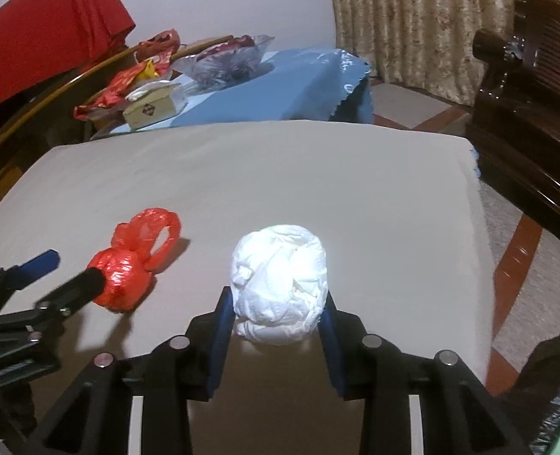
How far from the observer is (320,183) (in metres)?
0.24

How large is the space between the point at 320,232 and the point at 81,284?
0.558ft

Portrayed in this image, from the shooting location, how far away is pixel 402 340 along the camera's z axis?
0.13 metres

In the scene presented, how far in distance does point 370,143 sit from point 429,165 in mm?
72

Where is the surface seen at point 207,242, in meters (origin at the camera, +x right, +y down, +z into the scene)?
(-0.060, 0.013, 0.214)

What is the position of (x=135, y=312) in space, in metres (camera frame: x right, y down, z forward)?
(-0.114, 0.068, 0.177)

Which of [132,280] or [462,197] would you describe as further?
[462,197]

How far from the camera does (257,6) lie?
1402mm

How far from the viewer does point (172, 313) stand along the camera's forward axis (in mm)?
173

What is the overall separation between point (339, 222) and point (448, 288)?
9.8cm

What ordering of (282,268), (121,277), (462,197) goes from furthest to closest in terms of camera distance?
(462,197)
(121,277)
(282,268)

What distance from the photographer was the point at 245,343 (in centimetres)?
15.1

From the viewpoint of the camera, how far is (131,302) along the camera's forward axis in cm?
16.7

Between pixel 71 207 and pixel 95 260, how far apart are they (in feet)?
0.84

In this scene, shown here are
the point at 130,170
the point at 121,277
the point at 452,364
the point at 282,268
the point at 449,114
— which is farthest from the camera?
the point at 449,114

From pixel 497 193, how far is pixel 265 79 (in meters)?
1.01

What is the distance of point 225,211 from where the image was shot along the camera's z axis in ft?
0.77

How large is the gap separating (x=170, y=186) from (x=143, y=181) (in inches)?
2.32

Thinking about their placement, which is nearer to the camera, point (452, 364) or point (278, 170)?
point (452, 364)

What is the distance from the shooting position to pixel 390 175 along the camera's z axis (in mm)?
232

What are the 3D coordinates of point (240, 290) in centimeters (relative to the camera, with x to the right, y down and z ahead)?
(-1.7, 2.7, 11.0)

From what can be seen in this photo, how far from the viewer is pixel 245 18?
1.43 metres

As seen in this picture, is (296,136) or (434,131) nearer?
(296,136)
